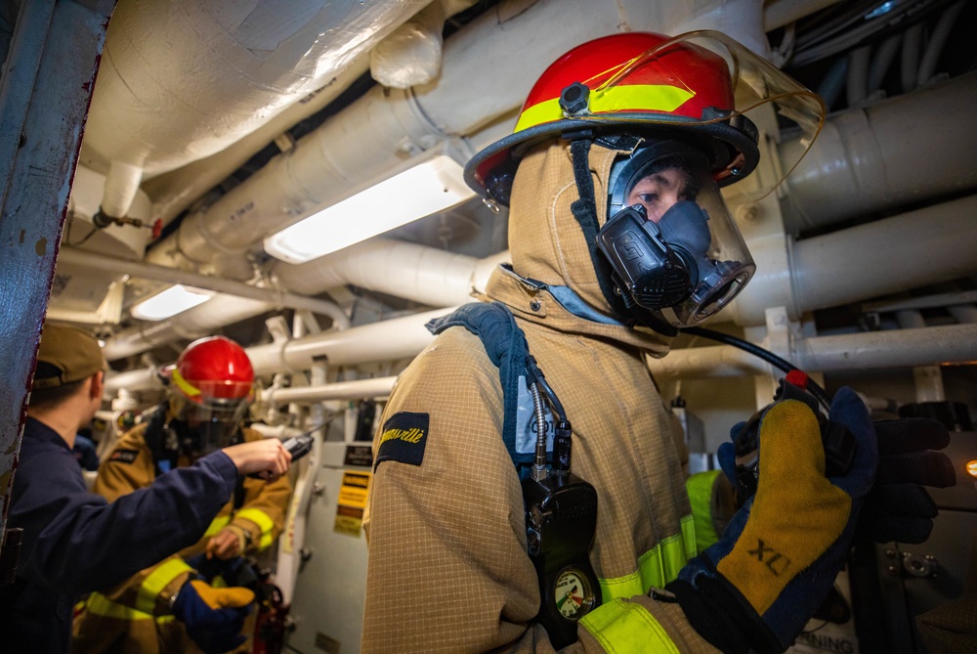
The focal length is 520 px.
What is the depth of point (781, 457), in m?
0.439
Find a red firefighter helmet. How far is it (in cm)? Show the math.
Position in the image: (656, 102)
Edges: (468, 163), (817, 96)
Apparent size = √((817 − 468)² + (163 − 96)²) = 355 px
Physical size ≈ 39.0 cm
Distance from the camera = focal length × physical size / apparent size = 520 × 39.0 / 355 = 57.1 cm
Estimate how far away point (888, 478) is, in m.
0.467
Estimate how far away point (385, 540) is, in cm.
39.3
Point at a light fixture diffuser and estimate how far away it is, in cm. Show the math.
Position in the image: (374, 209)
Edges: (271, 254), (460, 172)
Apparent size = √((460 − 271)² + (254 − 172)²) = 206 px
Physical size ≈ 35.8 cm
Distance from the camera = focal length × physical size / apparent size = 520 × 35.8 / 206 = 90.4 cm
